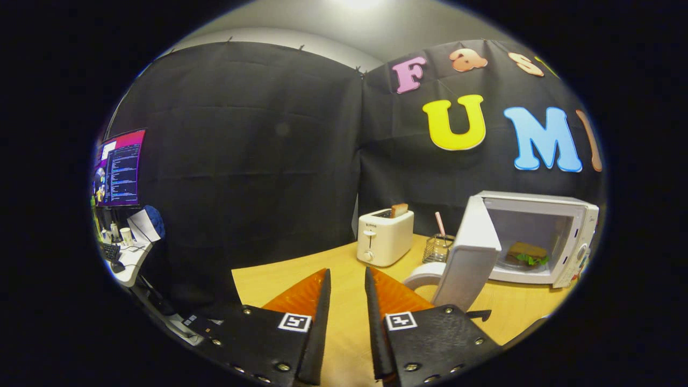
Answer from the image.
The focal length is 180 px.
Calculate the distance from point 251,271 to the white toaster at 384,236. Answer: 15.3 inches
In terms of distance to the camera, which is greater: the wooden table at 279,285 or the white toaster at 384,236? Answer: the white toaster
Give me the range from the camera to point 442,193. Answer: 26.8 inches
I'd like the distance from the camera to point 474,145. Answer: 20.8 inches
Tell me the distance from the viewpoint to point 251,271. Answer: 15.8 inches
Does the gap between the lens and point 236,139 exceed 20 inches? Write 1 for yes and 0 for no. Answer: 1
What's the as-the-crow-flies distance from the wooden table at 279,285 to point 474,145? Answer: 33.0 inches
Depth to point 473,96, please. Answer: 18.9 inches
